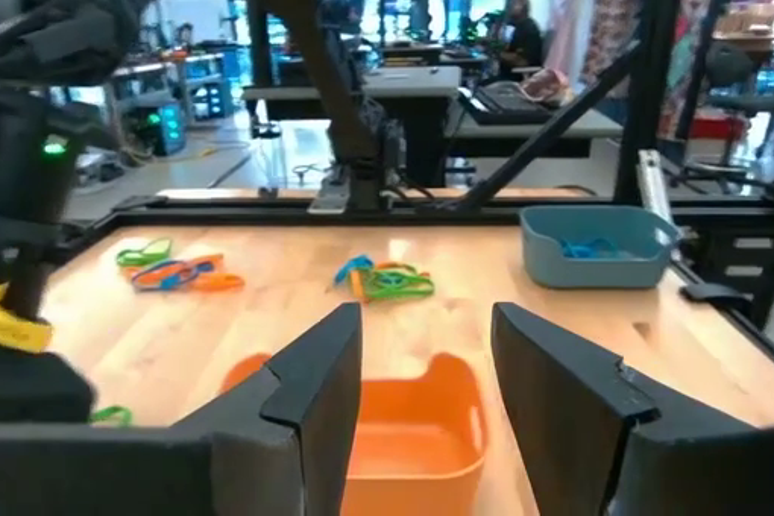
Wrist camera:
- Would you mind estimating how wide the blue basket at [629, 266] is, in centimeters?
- About 14.9 centimeters across.
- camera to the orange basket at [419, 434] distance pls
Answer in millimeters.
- Its depth is about 328 millimeters.
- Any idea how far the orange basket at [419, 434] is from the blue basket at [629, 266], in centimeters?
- Around 29.9 centimeters.
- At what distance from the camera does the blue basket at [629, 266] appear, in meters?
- That's 0.495 meters.
